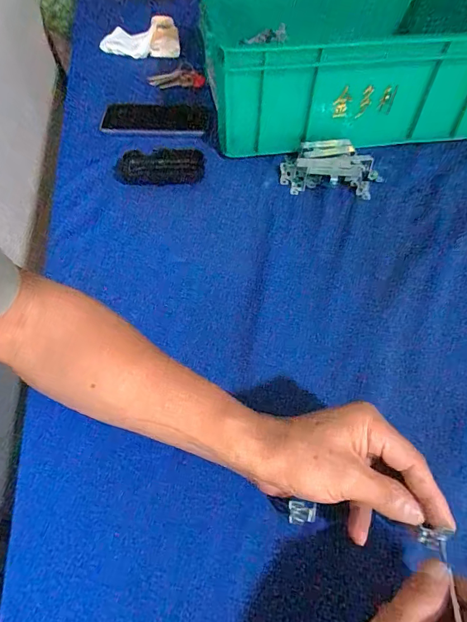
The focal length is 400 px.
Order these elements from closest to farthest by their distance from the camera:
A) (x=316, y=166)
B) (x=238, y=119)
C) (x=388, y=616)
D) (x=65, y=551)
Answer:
(x=388, y=616), (x=65, y=551), (x=316, y=166), (x=238, y=119)

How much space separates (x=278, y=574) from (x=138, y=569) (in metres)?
0.108

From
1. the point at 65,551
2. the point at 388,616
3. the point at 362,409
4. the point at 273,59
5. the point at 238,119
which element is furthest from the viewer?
the point at 238,119

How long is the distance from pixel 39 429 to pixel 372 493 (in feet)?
0.880

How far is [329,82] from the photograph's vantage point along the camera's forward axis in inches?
19.67

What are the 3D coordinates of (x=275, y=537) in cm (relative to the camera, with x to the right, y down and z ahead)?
(3.2, 17.5, 30.9)

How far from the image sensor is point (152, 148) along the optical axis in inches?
22.68

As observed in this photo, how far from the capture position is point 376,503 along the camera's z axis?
265 millimetres

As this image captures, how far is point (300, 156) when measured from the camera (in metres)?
0.537

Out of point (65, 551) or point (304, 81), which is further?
point (304, 81)

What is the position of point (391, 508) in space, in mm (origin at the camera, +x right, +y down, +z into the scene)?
(105, 132, 267)

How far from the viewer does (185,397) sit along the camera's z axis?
30.4cm

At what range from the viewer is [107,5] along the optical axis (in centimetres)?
106.5

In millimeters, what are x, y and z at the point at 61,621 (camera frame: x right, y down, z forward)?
(-125, 225, 290)

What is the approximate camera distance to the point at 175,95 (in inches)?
27.98

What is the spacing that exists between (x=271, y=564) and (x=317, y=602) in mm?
38

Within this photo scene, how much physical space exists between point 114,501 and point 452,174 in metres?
0.584

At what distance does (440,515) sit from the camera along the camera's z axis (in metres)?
0.260

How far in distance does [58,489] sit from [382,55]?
1.886ft

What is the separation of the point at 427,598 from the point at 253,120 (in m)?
0.569

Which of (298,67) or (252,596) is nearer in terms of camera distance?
(252,596)

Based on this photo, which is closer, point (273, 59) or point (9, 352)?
point (9, 352)

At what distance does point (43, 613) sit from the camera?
29.0 centimetres
